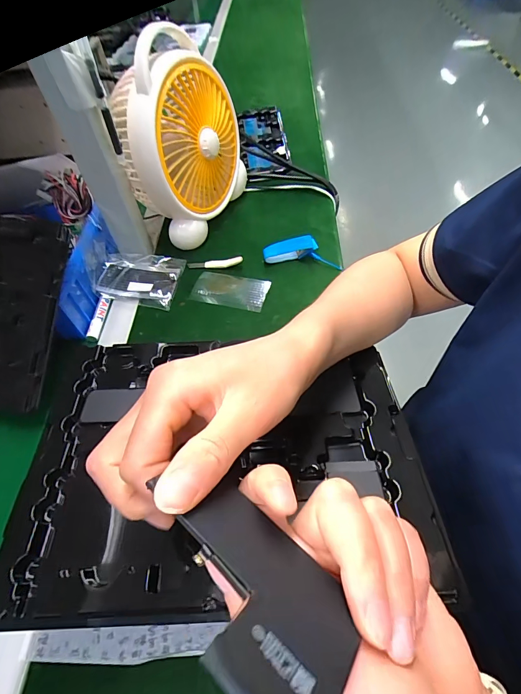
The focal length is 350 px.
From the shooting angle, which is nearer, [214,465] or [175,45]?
[214,465]

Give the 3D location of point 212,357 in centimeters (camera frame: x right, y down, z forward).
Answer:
(-2.5, 0.6, 18.3)

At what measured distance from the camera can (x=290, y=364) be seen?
192 mm

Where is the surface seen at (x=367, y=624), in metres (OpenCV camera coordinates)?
(0.038, 0.098, 0.124)

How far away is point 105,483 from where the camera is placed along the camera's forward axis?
16.7 cm

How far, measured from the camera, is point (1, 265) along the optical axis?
1.302 ft

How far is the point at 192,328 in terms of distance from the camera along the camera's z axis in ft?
1.582

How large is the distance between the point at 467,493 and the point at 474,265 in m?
0.171

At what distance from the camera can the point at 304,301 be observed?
19.51 inches

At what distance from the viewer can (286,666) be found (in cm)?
10.8

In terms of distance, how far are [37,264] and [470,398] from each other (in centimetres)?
44.8

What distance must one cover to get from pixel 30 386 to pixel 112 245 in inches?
9.14

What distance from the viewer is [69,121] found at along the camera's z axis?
0.391m

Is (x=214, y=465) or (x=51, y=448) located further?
(x=51, y=448)

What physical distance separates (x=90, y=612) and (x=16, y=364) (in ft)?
0.947

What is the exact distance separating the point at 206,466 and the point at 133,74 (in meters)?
0.481

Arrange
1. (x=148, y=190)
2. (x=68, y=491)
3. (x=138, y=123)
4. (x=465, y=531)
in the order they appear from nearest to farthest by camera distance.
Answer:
(x=465, y=531), (x=68, y=491), (x=138, y=123), (x=148, y=190)

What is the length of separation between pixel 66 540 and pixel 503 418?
0.312m

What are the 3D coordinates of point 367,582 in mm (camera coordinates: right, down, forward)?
(39, 86, 128)

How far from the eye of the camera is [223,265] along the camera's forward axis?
0.537 m

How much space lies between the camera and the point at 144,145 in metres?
0.446

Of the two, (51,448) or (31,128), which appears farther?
(31,128)

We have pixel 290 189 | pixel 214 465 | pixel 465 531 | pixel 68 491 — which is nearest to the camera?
pixel 214 465
